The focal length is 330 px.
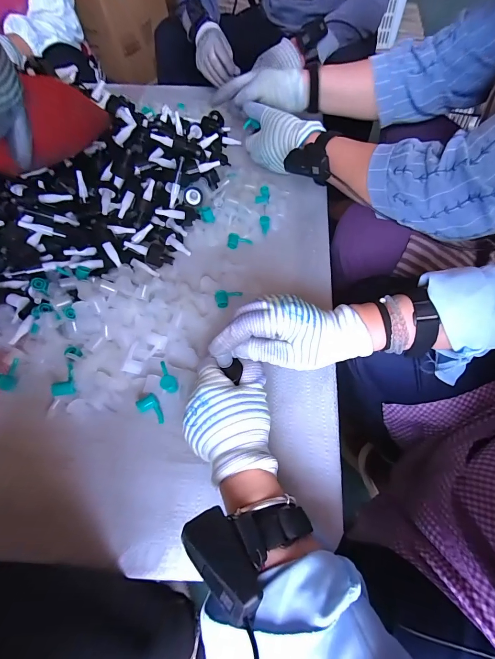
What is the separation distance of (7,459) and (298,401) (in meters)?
0.307

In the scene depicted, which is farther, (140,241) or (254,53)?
(254,53)

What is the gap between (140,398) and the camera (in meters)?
0.391

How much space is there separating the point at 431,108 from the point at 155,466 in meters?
0.729

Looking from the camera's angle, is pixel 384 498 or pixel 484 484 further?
pixel 384 498

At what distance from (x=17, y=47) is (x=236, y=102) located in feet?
2.139

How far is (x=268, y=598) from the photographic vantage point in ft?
0.745

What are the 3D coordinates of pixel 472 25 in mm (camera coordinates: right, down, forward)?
(345, -464, 455)

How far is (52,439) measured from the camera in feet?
1.245

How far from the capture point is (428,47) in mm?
520

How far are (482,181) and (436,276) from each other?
0.131 metres

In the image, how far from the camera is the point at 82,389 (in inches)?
15.52

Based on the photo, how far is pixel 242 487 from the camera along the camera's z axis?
0.281 m

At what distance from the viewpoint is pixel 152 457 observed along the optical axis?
14.18 inches

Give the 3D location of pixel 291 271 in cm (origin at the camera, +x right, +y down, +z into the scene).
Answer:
(7.2, -8.8, 48.7)

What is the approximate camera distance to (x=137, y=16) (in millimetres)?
1298

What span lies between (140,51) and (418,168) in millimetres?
1469

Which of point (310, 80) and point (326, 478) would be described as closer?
point (326, 478)

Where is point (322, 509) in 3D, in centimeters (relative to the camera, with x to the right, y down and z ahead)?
(7.8, 17.8, 31.6)

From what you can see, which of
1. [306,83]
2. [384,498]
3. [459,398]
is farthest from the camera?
[306,83]

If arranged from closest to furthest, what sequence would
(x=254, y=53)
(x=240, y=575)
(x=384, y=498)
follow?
1. (x=240, y=575)
2. (x=384, y=498)
3. (x=254, y=53)

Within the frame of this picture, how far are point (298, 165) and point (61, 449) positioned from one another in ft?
1.542

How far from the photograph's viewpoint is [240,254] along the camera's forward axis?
506mm
